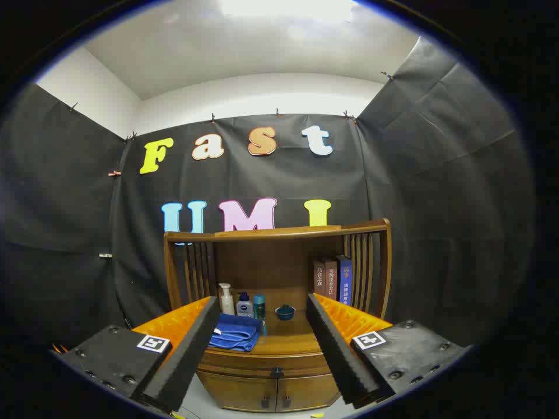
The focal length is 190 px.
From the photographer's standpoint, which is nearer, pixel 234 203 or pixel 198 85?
pixel 234 203

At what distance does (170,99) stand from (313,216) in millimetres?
2213

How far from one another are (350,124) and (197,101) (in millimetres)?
1549

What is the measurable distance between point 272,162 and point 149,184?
2.898 ft

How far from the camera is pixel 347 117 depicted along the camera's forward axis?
4.574 feet

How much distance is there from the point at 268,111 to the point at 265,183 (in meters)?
0.843

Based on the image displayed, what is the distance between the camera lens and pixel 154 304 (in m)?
0.966

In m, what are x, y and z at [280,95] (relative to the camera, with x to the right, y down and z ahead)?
(0.042, -1.290, 1.563)

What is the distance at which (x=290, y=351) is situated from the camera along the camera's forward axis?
0.379m

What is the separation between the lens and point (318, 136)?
130.2cm

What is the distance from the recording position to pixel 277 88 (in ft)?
5.310

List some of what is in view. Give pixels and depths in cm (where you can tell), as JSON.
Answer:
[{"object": "countertop", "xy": [292, 343], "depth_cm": 42.6}, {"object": "blue towel", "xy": [233, 332], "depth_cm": 41.9}, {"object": "wooden cabinet", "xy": [274, 384]}, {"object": "small bowl", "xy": [285, 312], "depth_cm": 59.1}]

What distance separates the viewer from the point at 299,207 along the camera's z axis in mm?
1133

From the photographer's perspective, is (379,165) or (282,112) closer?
(379,165)

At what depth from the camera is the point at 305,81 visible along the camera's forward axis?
1693 mm

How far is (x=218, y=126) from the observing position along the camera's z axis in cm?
128.0

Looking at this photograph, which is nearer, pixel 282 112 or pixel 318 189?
pixel 318 189

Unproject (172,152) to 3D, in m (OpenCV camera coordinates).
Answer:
(-0.784, -0.503, 1.196)
